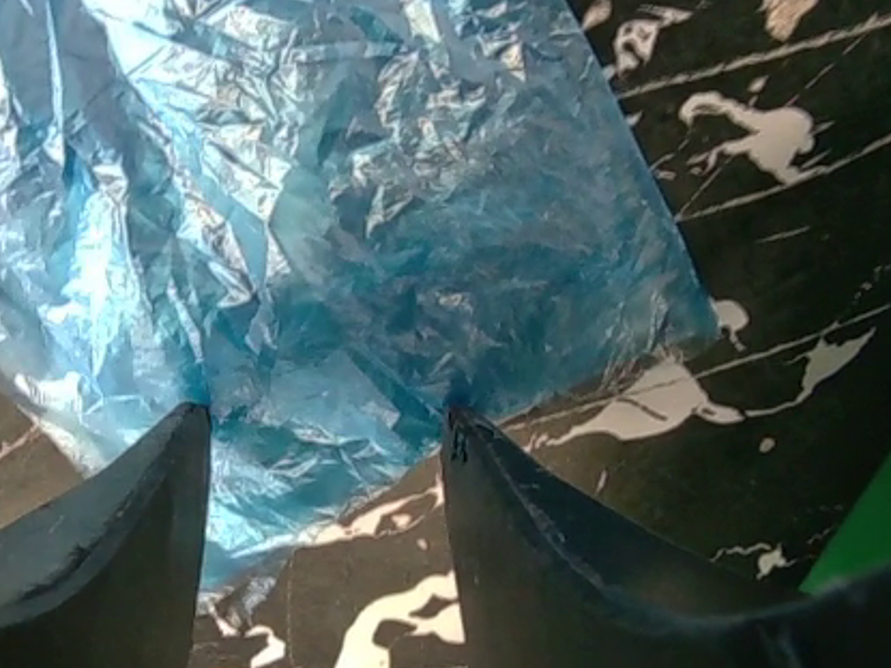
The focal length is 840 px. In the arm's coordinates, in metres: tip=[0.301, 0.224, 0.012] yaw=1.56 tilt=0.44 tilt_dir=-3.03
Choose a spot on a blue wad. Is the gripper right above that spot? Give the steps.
Blue wad: pixel (198, 95)
Where the gripper would land: (329, 427)
Gap right in the image: about -0.019 m
Gap up in the image: about 0.058 m
Image right, in the arm's axes = (cos(yaw), sin(yaw)) = (cos(1.56), sin(1.56)) = (0.011, 1.000)
Image up, in the arm's axes = (-sin(yaw), cos(yaw)) = (-1.000, 0.011)
Move = gap right * image right + gap up * image up = -0.019 * (0.011, 1.000) + 0.058 * (-1.000, 0.011) = (-0.058, -0.018) m
Target = tip + move = (0.301, 0.224) + (-0.058, -0.018) = (0.243, 0.206) m
Distance to move = sqrt((-0.058)^2 + (-0.018)^2) = 0.061 m
Lined up (within 0.02 m)? 0.061 >= 0.02, so no
